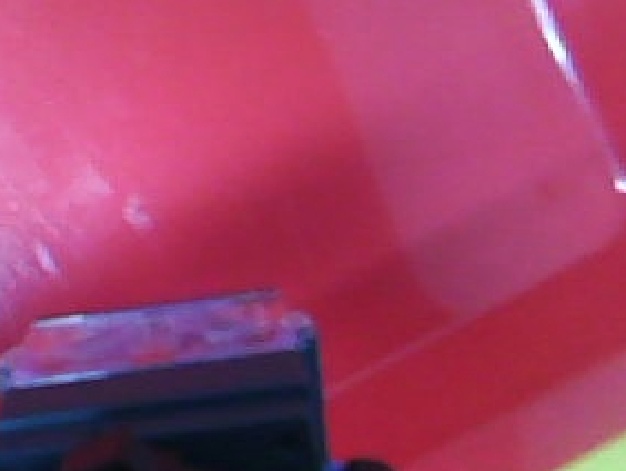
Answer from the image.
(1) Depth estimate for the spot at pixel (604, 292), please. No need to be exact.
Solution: 22 centimetres
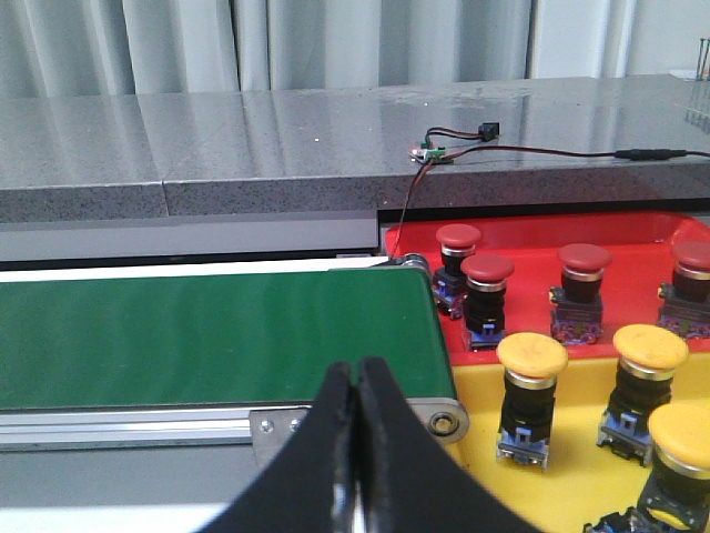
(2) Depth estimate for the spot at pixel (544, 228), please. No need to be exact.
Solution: 59 centimetres
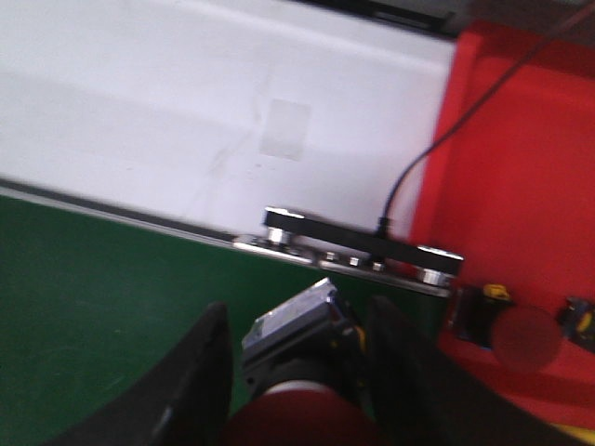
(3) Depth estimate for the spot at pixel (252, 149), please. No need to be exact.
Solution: 32 centimetres
